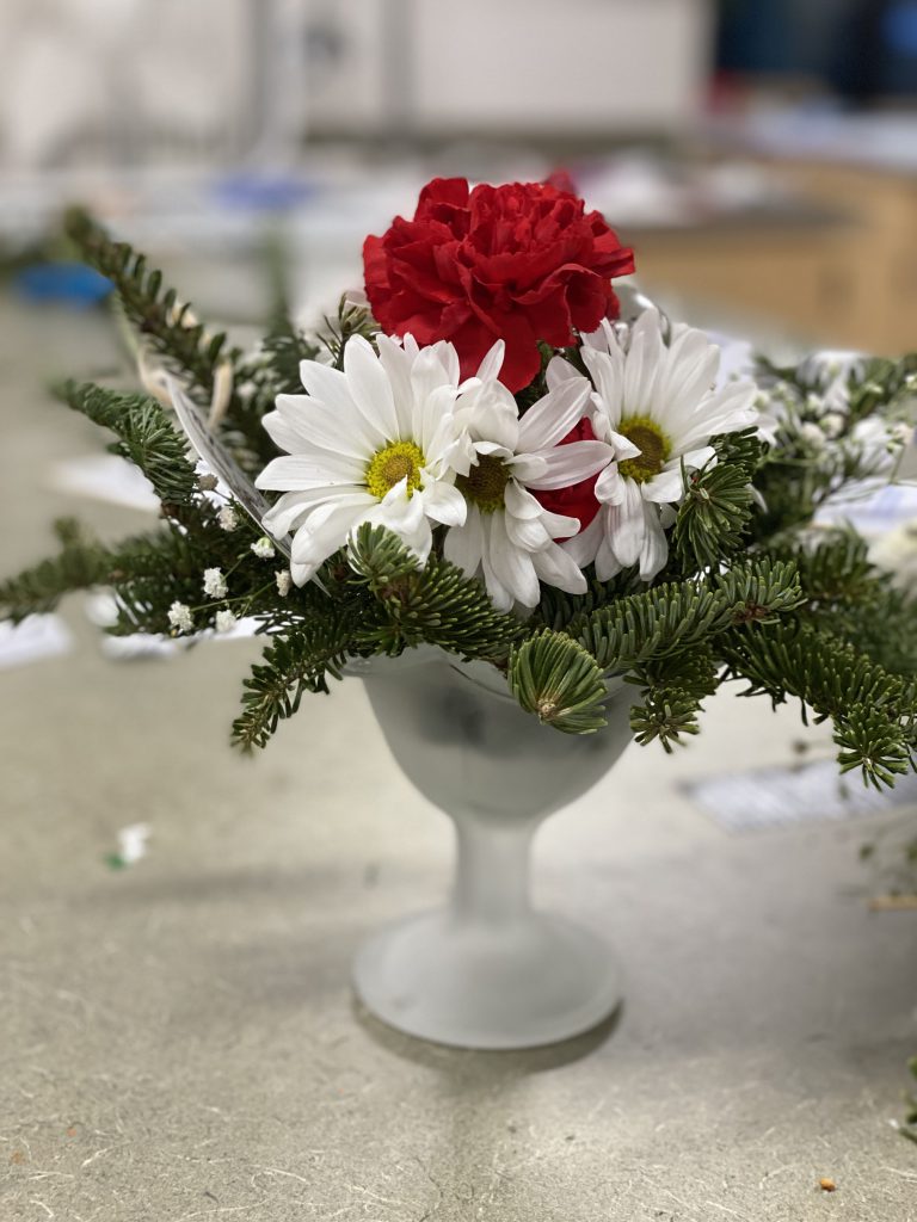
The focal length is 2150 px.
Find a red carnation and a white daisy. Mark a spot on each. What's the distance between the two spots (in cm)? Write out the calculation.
Red carnation: pixel (496, 271), depth ≈ 52.2 cm
White daisy: pixel (650, 434), depth ≈ 54.6 cm
Offset in the image plane ≈ 5.4 cm
Depth offset = 54.6 - 52.2 = 2.4 cm
Distance = √(offset in the image plane² + depth offset²) = √(5.4² + 2.4²) = 5.9 cm
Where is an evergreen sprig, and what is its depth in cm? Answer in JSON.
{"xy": [151, 306], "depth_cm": 62.6}
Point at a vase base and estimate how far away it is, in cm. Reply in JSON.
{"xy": [488, 981], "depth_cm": 63.3}
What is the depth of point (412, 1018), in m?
0.630
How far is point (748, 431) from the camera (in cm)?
54.9
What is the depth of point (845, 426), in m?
0.625
